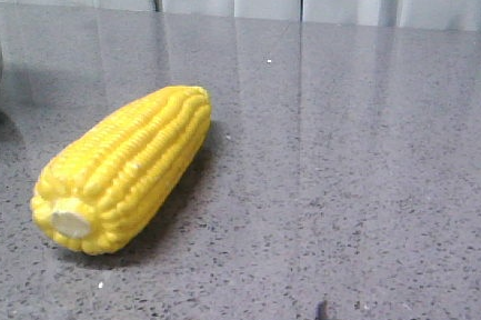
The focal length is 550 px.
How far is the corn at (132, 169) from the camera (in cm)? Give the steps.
Real size ≈ 5.1 cm
Edges: (92, 129), (165, 202)
Size in pixels = sqrt((165 - 92)^2 + (202 - 129)^2) = 103 px
Distance from the camera = focal length * real size / size in pixels = 550 * 5.1 / 103 = 27.2 cm
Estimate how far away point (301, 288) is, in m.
0.243
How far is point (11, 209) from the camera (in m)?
0.296
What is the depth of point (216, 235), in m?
0.279
